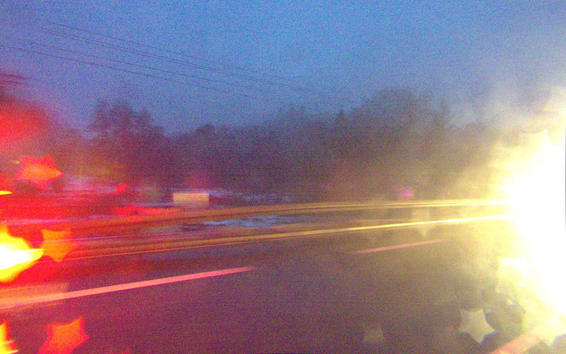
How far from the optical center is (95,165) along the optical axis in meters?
72.6

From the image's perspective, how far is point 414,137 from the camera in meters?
57.7

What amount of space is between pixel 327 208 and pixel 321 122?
169 feet

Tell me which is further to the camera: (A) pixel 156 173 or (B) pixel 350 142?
(A) pixel 156 173

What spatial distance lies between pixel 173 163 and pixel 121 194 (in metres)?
17.1

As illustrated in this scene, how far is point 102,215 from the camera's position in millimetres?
6368

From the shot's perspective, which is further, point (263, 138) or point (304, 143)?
point (263, 138)

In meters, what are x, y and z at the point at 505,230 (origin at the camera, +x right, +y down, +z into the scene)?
(7.57, 1.69, 9.97)

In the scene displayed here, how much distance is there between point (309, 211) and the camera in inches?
372

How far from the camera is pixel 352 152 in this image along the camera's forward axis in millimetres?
64491

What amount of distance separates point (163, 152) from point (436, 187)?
225 feet

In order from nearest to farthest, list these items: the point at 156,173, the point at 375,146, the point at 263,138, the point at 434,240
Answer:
the point at 434,240, the point at 375,146, the point at 263,138, the point at 156,173

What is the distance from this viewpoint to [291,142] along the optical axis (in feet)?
185

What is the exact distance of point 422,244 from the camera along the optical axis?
299 inches

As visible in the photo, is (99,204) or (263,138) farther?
(263,138)

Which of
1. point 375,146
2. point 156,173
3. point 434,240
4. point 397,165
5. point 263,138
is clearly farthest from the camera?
point 156,173

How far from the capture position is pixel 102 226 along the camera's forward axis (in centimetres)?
638

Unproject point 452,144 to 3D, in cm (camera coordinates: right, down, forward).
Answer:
(1960, -390, 3399)

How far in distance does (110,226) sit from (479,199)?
15619 millimetres

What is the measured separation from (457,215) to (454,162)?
2454 centimetres

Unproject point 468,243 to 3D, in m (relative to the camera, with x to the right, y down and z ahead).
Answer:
(4.54, 1.53, 7.19)

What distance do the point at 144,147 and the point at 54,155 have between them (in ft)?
63.2

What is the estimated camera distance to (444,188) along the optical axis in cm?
3413
